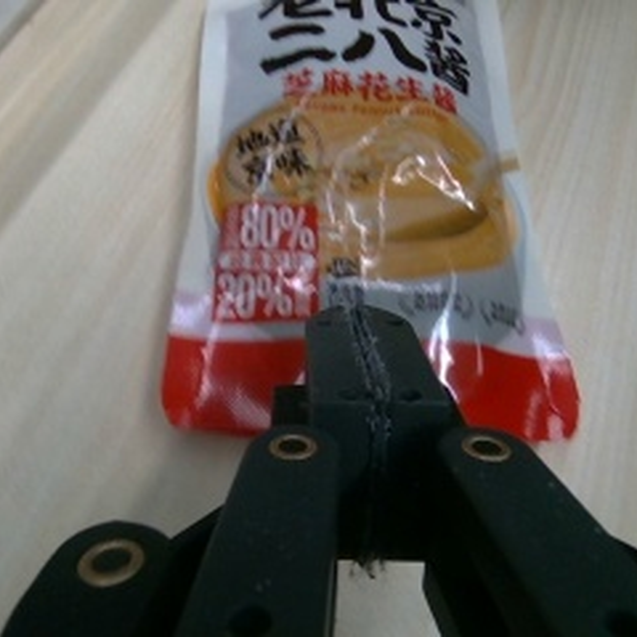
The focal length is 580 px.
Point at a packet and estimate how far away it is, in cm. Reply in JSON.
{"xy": [362, 205], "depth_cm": 13.5}
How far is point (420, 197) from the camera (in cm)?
13.7
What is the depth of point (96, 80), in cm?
15.3
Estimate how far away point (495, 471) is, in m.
0.063
